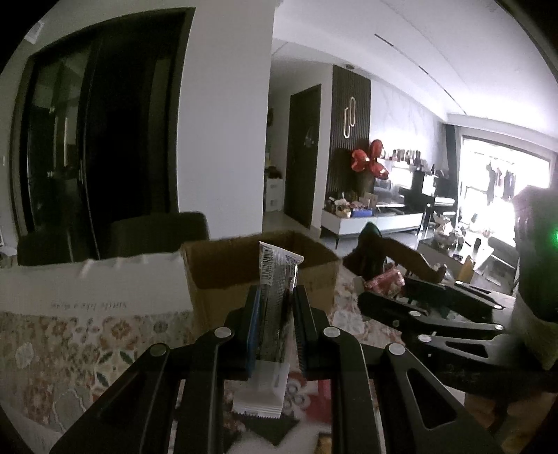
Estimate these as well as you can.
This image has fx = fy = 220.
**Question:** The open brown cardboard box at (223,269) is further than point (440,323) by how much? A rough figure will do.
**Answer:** 30cm

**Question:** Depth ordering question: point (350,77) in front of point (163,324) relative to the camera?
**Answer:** no

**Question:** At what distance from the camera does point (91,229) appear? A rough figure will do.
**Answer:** 114cm

